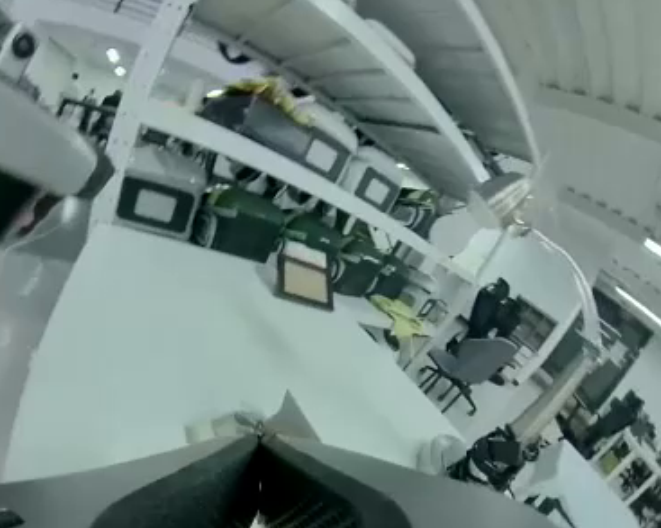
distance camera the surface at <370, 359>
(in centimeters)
52.5cm
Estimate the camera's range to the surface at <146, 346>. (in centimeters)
25.2cm
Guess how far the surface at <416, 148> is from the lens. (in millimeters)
1336mm
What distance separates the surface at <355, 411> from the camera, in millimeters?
355mm
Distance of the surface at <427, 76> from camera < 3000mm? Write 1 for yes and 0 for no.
1
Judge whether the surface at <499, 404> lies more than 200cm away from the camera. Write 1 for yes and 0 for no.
1
